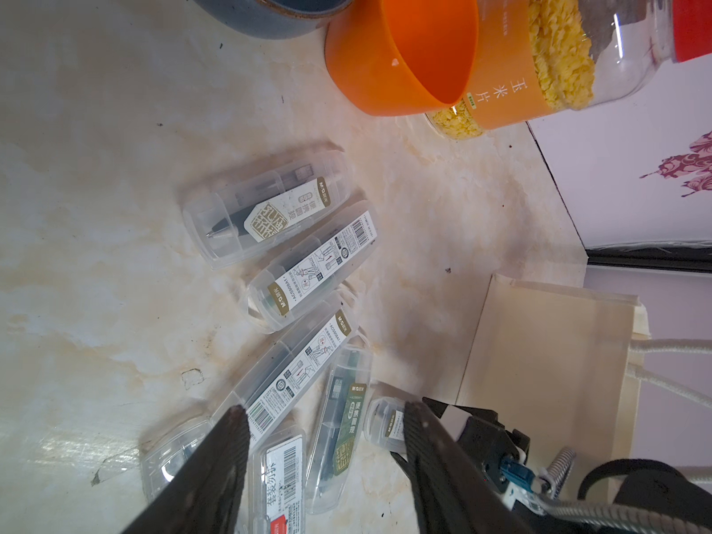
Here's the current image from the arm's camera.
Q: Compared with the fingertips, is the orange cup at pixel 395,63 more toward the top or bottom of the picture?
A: top
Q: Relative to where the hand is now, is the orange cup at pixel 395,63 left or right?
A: right
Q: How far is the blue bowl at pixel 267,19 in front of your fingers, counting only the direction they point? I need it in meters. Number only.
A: 0.131
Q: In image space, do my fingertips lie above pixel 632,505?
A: yes
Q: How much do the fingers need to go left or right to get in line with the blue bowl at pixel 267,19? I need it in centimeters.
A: 2.9 left
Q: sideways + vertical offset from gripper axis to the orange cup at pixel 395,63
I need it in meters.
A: 0.047 right and 0.105 up
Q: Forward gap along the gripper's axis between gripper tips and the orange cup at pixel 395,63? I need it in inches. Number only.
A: 6.4
